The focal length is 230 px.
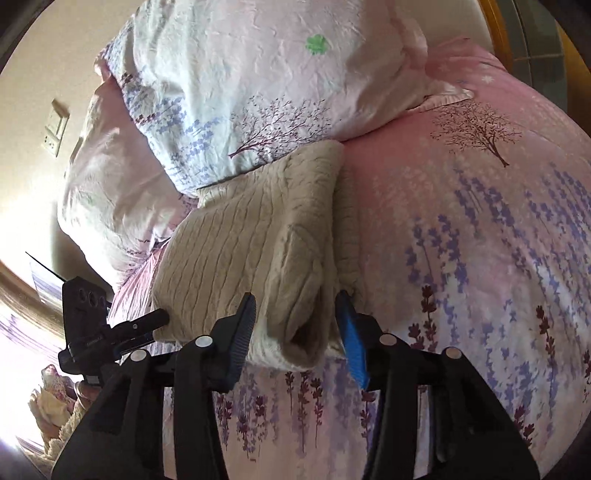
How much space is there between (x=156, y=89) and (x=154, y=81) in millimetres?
18

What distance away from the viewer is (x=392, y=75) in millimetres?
199

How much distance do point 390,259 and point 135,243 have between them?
0.49 meters

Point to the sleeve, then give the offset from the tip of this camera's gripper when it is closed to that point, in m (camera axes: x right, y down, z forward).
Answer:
(295, 258), offset (-0.001, -0.026, 0.001)

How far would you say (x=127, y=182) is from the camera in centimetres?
32.7

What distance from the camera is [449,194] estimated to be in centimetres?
15.5

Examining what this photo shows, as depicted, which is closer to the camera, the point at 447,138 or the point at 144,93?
the point at 447,138

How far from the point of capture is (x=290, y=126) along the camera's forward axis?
24.0 centimetres

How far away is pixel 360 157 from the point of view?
0.24 m

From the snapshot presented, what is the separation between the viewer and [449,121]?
18.9 cm

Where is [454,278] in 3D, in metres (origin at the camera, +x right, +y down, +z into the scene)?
(0.108, 0.026, 0.125)

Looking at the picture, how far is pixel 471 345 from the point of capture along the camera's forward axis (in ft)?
0.32

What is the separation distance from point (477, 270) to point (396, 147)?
0.16 meters

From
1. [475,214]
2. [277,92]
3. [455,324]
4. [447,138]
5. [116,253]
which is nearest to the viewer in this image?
[455,324]

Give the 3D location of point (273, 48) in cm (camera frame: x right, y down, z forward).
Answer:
(-2.2, -19.8, 17.4)

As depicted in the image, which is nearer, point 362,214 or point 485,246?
point 485,246

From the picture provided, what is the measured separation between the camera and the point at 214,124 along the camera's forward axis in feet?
0.81

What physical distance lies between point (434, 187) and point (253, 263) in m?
0.17
